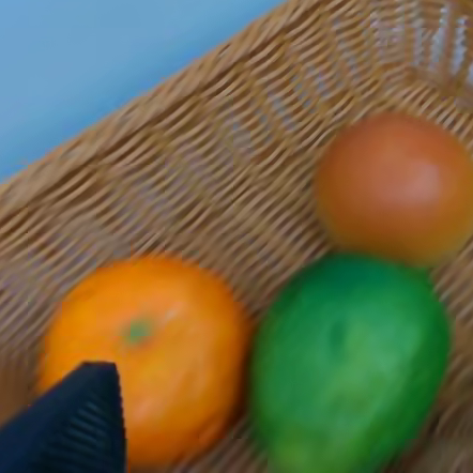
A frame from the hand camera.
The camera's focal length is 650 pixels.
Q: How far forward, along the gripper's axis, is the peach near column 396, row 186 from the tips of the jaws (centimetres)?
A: Still 13cm.
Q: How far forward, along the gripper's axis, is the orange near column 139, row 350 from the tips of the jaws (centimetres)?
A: Still 8cm.
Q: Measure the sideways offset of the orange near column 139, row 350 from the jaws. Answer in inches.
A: I'd say 2in to the left.
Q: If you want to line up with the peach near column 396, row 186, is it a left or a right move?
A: Right, as far as I can tell.
